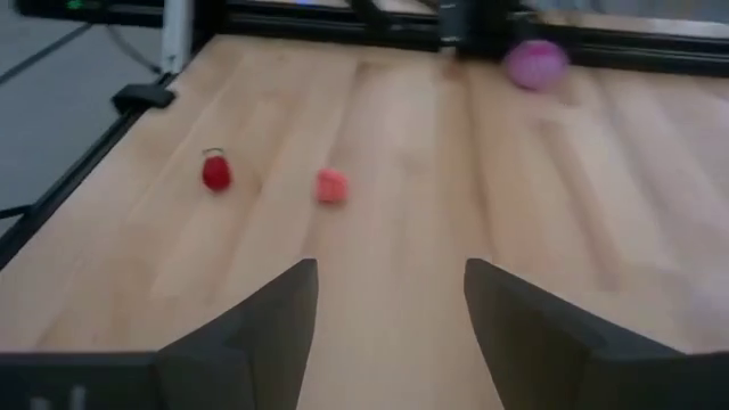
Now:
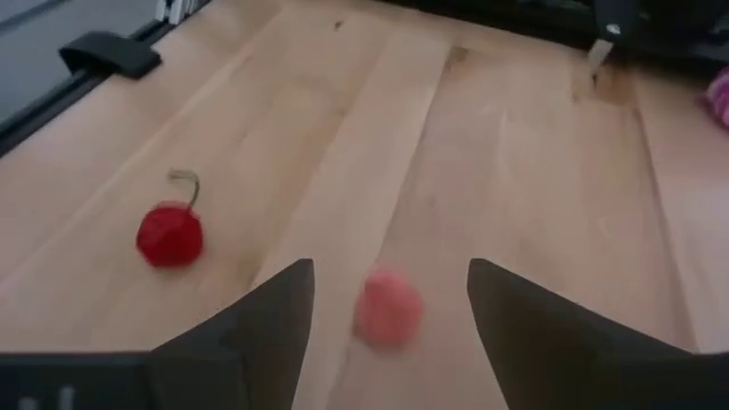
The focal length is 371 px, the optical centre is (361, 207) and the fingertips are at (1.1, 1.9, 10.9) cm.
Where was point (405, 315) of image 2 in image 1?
[338, 186]
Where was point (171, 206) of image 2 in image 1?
[215, 157]
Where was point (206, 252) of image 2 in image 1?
[234, 182]
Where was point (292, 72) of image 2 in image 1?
[259, 93]
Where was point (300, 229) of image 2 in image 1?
[280, 168]
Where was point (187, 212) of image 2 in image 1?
[223, 160]
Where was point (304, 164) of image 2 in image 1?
[277, 139]
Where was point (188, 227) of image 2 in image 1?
[224, 168]
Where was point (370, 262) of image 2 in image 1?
[319, 168]
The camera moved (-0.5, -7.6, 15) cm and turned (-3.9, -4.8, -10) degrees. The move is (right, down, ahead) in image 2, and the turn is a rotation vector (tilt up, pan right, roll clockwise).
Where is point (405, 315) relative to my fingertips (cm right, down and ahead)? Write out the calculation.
Same point in image 1: (338, 186)
Lens distortion: small
Corrected for the turn = (338, 186) rotated by (3.9, 4.8, 10) degrees = (375, 160)
Disparity in y = 160 − 315 = -155 px
Pixels from centre = 160 − 207 = -47 px
Depth = (focal length × move down − pixels from centre × move ahead) / disparity = (371 × (-7.6) − (-47) × 15) / (-155) = (-2819.6 − (-705)) / (-155) = -2114.6 / (-155) = 13.6 cm
Right of the camera = (x − centre x) × depth / focal length = (405 − 361) × 13.6 / 371 = 1.6 cm
Down from the camera = (y − centre y) × depth / focal length = (315 − 207) × 13.6 / 371 = 4.0 cm
From the fingertips = (right, down, depth) − fingertips = (1.6, 4.0, 13.6) − (1.1, 1.9, 10.9) = (0.5, 2.1, 2.7) cm
Between the fingers? no
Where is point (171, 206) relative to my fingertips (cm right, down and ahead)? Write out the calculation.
Same point in image 1: (215, 157)
Lens distortion: small
Corrected for the turn = (215, 157) rotated by (3.9, 4.8, 10) degrees = (261, 111)
Disparity in y = 111 − 206 = -95 px
Pixels from centre = 111 − 207 = -96 px
Depth = (focal length × move down − pixels from centre × move ahead) / disparity = (371 × (-7.6) − (-96) × 15) / (-95) = (-2819.6 − (-1440)) / (-95) = -1379.6 / (-95) = 14.5 cm
Right of the camera = (x − centre x) × depth / focal length = (171 − 361) × 14.5 / 371 = -7.4 cm
Down from the camera = (y − centre y) × depth / focal length = (206 − 207) × 14.5 / 371 = 0.0 cm
From the fingertips = (right, down, depth) − fingertips = (-7.4, 0.0, 14.5) − (1.1, 1.9, 10.9) = (-8.5, -1.9, 3.6) cm
Between the fingers? no
